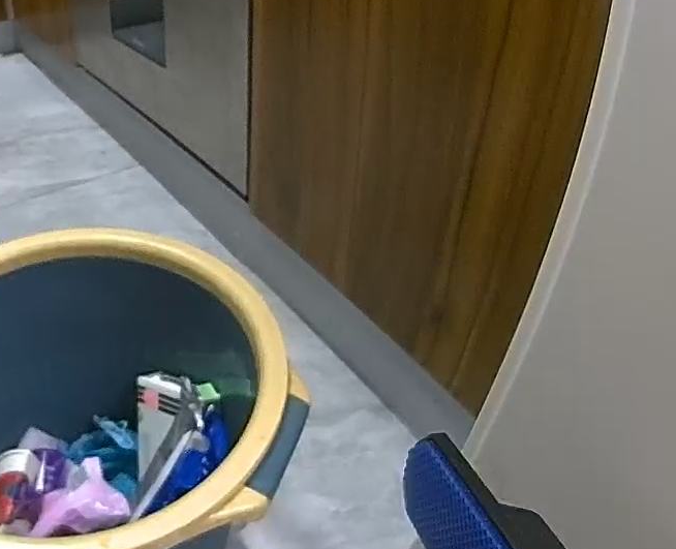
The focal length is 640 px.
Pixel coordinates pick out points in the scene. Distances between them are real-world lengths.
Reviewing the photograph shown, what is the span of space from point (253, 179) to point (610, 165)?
0.53 m

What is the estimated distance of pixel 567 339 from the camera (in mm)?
324

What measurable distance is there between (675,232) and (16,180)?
1.00 m

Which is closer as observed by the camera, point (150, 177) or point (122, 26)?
point (122, 26)

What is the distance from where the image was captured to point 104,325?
465 mm

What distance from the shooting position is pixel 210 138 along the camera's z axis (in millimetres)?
794

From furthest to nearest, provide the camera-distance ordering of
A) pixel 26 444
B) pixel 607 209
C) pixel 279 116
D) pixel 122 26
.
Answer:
pixel 122 26 > pixel 279 116 > pixel 26 444 > pixel 607 209

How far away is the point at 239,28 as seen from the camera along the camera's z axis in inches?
25.81

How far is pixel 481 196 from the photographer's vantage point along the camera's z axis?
0.48m

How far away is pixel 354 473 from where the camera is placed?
625mm

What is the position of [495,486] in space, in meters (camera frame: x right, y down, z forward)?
(0.111, 0.136, 0.399)

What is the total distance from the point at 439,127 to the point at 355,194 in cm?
13.8

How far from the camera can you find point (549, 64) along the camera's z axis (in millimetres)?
395

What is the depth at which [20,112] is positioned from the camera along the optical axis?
1.17m

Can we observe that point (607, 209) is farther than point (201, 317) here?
No

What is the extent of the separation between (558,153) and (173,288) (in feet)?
0.94

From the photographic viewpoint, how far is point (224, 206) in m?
0.84

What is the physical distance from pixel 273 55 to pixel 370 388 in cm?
37.3

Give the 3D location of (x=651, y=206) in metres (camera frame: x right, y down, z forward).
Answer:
(0.145, -0.029, 0.263)

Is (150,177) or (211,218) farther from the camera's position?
(150,177)

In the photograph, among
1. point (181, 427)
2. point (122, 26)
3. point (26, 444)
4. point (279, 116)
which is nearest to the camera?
point (181, 427)

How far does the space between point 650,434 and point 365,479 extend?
37.4 centimetres

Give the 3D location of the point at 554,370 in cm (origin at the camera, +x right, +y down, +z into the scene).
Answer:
(12.2, 5.1, 33.7)
